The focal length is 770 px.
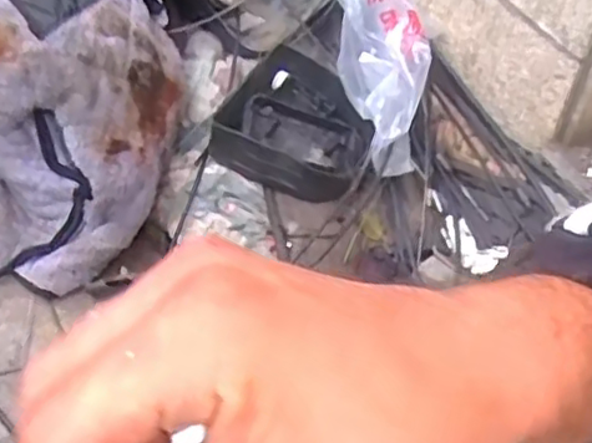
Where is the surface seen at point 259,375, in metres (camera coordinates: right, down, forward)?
(-0.008, 0.036, 0.178)

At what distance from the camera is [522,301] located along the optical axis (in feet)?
0.757

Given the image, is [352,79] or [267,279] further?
[352,79]

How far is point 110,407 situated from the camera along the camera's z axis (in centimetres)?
17.6

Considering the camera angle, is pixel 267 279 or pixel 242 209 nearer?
pixel 267 279

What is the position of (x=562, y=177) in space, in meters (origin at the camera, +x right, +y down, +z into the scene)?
(0.365, -0.061, 1.046)

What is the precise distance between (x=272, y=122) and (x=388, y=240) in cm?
22.7

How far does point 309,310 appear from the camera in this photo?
18.8 cm

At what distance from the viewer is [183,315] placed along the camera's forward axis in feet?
0.585

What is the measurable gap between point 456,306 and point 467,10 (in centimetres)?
99.7

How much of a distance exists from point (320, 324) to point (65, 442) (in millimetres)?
65

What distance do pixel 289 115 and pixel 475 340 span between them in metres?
0.890

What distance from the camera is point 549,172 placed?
1058 mm

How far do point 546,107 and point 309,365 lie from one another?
95.3 centimetres

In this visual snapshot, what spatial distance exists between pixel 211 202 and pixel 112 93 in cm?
19.6

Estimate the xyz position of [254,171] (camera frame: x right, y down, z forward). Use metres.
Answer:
(-0.056, -0.069, 1.041)

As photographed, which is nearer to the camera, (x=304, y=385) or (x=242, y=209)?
(x=304, y=385)

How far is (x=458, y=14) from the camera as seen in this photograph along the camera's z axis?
1.160m

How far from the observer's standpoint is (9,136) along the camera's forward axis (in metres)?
0.999

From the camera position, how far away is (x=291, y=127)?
3.557ft

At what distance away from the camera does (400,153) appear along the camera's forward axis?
1038 millimetres
